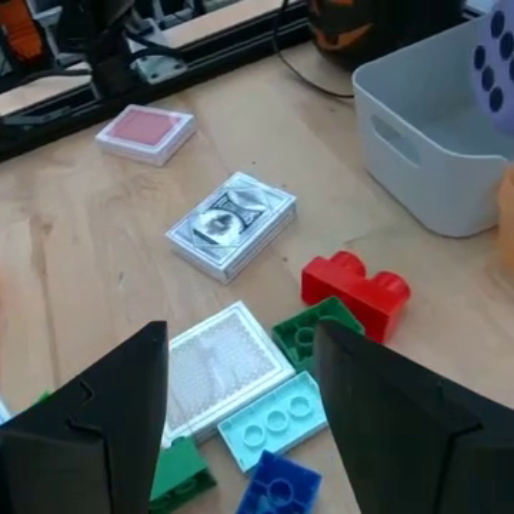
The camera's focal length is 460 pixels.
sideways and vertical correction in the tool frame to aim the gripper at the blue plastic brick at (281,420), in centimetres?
Right: 4 centimetres; down: 12 centimetres.
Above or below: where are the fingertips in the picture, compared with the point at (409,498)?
Above.
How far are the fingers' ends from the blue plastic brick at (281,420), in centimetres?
Approximately 18 centimetres.
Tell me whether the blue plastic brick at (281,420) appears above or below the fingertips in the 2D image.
Below.
